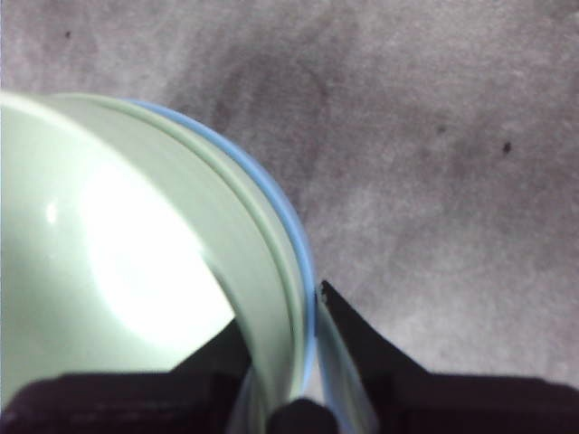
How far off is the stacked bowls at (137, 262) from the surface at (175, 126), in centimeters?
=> ~7 centimeters
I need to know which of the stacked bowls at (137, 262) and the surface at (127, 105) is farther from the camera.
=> The more distant is the stacked bowls at (137, 262).
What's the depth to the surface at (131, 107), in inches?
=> The camera is 4 inches from the surface at (131, 107).
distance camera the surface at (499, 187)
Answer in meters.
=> Roughly 0.15 meters from the viewpoint.
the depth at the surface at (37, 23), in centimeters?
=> About 22 centimeters.
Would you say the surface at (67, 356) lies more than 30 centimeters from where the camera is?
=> No
